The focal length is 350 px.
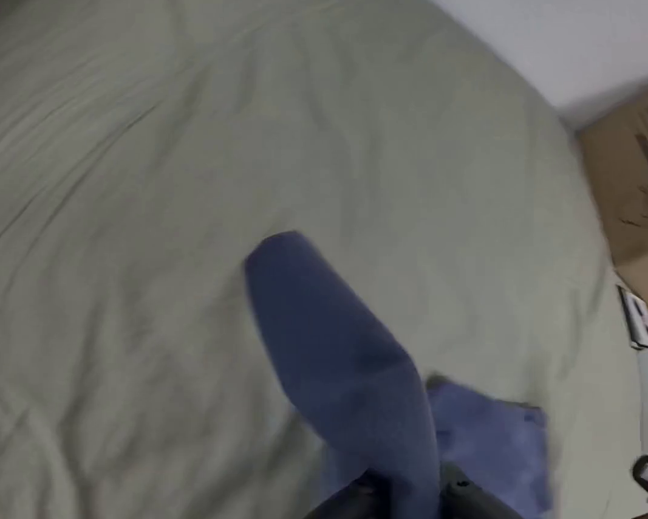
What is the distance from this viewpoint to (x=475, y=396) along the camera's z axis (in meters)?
0.295

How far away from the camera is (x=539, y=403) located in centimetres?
34.0

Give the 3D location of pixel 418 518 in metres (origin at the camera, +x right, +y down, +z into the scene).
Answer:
(0.021, 0.067, 0.070)

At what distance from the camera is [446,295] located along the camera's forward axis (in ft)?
1.128

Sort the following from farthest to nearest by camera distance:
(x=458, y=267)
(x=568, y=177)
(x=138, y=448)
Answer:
(x=568, y=177), (x=458, y=267), (x=138, y=448)

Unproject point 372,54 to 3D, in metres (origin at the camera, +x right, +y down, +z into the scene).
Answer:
(0.055, -0.318, 0.480)

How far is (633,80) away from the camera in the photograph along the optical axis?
2.336 feet

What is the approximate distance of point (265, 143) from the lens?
32.5cm

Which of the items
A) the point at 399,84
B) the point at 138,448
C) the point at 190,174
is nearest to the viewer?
the point at 138,448

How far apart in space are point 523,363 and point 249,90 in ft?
1.457

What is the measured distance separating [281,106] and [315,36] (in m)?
0.176

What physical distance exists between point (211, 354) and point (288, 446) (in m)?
0.084

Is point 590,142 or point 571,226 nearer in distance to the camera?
point 571,226

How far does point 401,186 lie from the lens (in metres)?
0.381

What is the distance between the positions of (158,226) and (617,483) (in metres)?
0.740

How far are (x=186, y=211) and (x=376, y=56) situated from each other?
1.282 ft

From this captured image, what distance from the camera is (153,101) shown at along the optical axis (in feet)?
0.959

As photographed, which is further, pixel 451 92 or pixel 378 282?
pixel 451 92

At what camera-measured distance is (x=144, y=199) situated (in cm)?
25.5

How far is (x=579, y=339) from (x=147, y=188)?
603mm

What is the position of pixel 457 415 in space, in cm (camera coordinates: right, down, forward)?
(11.8, 14.3, 27.6)

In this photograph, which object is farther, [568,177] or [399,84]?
[568,177]

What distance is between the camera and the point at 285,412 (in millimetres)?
232
